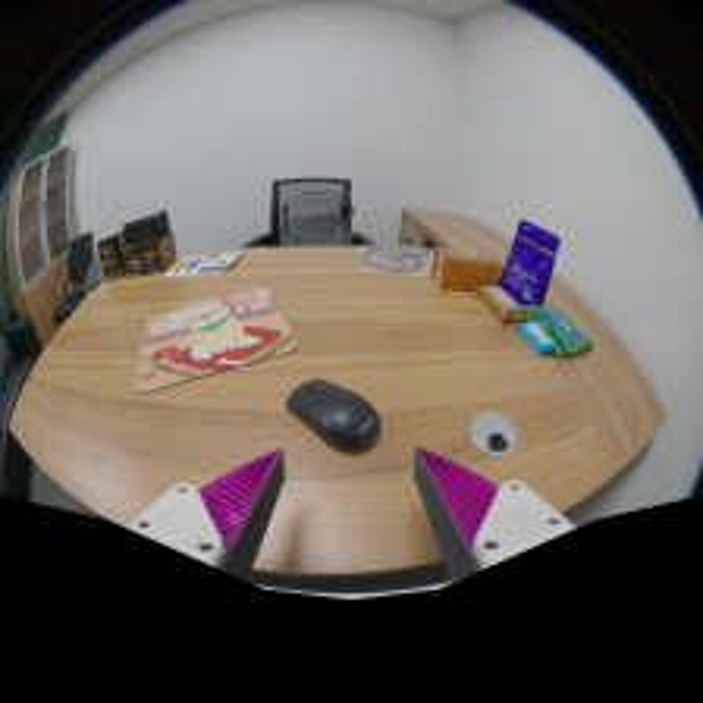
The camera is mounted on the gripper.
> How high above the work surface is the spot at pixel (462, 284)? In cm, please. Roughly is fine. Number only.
2
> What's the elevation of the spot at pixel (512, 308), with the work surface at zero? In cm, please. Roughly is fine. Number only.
3
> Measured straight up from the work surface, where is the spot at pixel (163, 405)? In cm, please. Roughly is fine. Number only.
0
